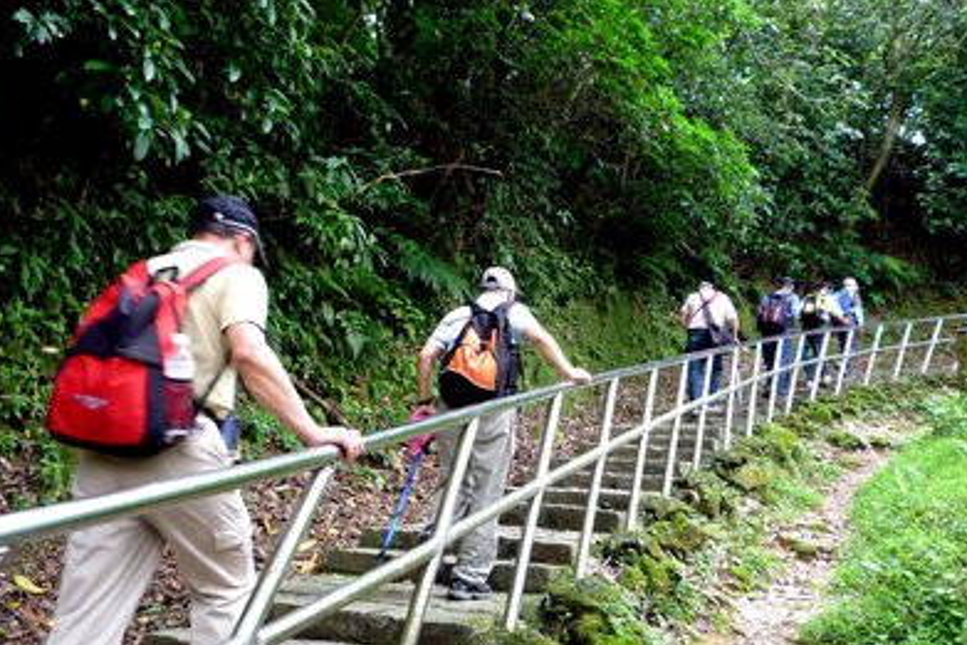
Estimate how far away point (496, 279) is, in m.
4.09
